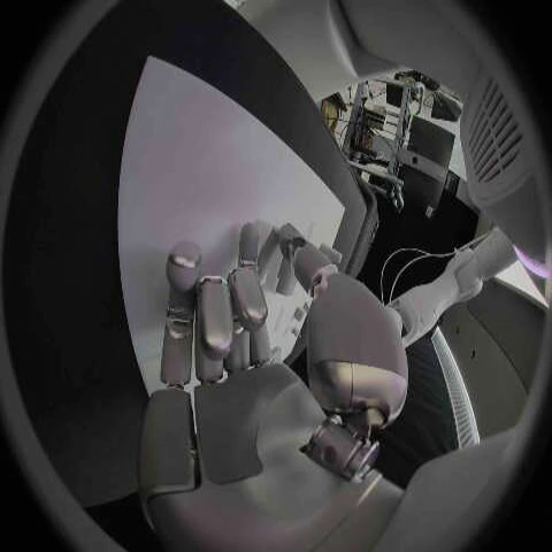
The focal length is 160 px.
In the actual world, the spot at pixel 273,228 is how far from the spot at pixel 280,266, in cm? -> About 4.0 cm.
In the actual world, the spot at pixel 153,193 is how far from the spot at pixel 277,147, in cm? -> About 10.5 cm.
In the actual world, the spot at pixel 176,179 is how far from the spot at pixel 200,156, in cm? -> About 1.9 cm.
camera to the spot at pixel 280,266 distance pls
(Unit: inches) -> About 7.2 in.
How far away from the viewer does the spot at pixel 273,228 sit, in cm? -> About 15.9 cm.
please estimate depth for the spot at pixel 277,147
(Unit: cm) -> About 12.1 cm.
